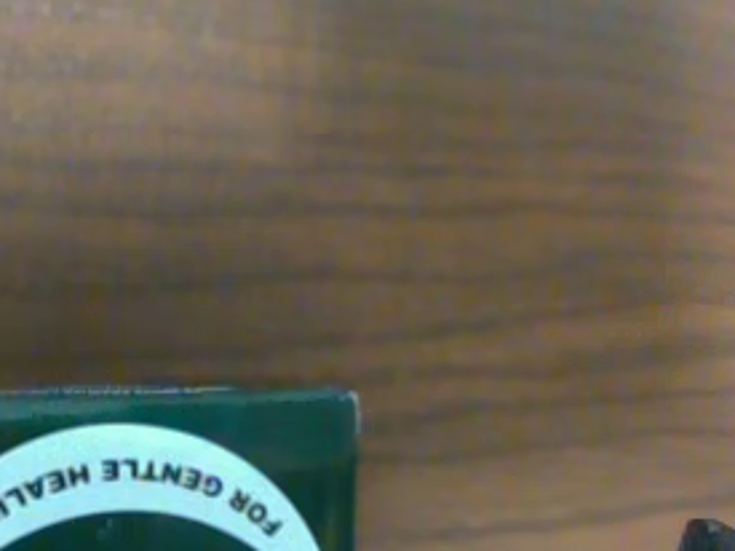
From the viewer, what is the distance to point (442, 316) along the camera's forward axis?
150 millimetres

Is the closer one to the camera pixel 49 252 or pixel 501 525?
pixel 49 252

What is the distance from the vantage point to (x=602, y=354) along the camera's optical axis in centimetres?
16.1

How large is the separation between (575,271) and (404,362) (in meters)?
0.037

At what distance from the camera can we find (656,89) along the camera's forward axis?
172mm

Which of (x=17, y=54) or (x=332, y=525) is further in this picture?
(x=17, y=54)

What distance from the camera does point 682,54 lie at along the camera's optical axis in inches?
6.89

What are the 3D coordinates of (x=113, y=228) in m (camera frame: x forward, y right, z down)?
(0.131, -0.040, -0.007)

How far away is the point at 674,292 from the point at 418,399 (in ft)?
0.179

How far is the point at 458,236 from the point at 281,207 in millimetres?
32

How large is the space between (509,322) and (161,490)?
0.077m

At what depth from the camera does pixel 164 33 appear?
5.43 inches

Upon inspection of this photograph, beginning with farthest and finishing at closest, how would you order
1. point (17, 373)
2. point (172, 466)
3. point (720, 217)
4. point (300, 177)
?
1. point (720, 217)
2. point (300, 177)
3. point (17, 373)
4. point (172, 466)

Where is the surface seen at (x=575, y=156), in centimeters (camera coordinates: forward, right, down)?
(16.4, 3.7, -2.2)

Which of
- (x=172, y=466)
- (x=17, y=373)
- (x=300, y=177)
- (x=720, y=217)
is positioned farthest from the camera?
(x=720, y=217)

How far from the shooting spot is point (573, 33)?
167 millimetres

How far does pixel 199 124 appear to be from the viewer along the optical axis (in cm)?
13.8

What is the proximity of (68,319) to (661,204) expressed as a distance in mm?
109

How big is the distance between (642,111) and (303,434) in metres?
0.102

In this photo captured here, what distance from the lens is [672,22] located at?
0.574ft

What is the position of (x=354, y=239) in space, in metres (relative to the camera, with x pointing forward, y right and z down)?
(0.146, -0.003, -0.006)

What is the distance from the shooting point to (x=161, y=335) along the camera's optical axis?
13.2 centimetres

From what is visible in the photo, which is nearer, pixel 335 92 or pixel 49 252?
pixel 49 252
